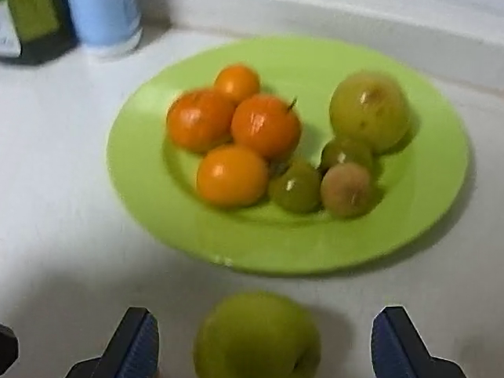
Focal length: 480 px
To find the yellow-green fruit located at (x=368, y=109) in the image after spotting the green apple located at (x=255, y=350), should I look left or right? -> right
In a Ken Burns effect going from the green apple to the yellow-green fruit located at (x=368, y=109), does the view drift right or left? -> right
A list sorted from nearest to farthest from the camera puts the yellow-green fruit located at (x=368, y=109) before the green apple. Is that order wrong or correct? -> wrong
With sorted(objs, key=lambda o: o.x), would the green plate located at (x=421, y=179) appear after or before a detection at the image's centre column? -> after
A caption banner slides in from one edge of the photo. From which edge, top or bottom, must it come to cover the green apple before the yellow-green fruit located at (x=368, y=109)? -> bottom
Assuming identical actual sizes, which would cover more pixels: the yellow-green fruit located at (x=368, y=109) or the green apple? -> the green apple
